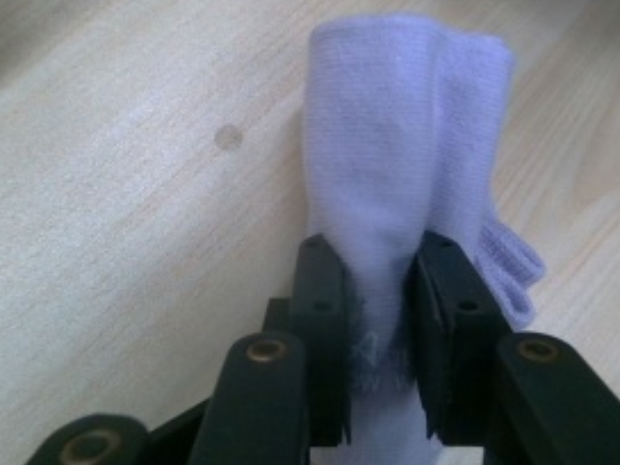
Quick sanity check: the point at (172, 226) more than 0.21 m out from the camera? No
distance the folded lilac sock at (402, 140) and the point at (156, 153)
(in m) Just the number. 0.060
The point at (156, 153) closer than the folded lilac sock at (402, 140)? No
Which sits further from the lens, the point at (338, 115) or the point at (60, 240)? point at (60, 240)
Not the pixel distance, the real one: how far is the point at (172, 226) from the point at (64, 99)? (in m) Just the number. 0.035
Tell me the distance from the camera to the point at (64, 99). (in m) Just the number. 0.108
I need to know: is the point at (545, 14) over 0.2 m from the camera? No
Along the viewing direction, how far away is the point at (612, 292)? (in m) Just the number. 0.141
